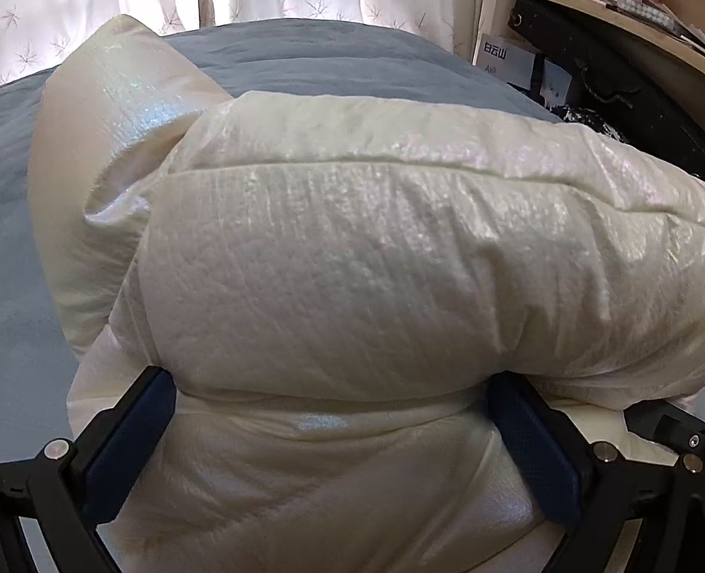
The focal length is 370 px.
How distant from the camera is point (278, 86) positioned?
0.44 metres

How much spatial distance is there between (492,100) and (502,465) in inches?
22.57

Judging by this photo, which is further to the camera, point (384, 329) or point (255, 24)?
point (255, 24)

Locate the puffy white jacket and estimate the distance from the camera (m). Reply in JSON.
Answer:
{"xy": [391, 244], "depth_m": 0.075}

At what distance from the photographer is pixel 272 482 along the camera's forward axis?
0.08 metres

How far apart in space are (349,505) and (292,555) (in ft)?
0.07

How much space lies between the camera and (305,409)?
0.09 meters

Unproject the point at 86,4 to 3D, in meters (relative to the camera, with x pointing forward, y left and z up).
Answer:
(0.574, 0.699, 0.747)

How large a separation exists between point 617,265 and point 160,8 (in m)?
1.15

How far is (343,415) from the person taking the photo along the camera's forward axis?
0.09 m

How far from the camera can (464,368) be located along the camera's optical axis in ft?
0.27

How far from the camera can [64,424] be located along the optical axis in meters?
0.14

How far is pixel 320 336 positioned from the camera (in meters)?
0.08

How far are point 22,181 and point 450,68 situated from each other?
2.327 feet

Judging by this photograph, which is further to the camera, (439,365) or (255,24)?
(255,24)

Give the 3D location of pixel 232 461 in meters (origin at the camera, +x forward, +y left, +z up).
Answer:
(0.082, 0.029, -0.044)

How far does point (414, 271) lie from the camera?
0.246 feet
